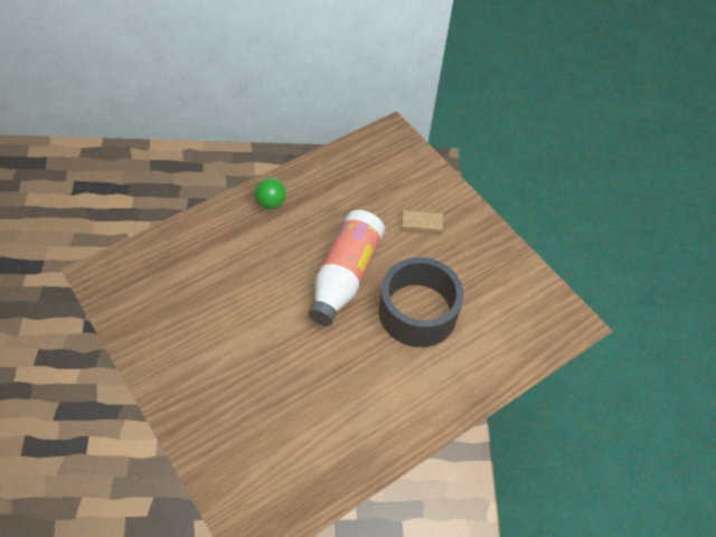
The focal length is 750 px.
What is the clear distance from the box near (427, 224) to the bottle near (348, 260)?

~0.029 m

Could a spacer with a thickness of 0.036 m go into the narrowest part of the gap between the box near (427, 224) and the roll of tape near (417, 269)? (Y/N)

Y

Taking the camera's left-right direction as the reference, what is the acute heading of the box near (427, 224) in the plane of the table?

~4 deg

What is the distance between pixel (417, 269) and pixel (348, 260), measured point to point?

~0.082 m

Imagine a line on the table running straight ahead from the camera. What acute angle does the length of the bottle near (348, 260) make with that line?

~17 deg

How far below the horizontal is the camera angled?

~56 deg

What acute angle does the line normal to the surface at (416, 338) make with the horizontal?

~0 deg

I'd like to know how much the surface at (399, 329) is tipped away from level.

~90 deg

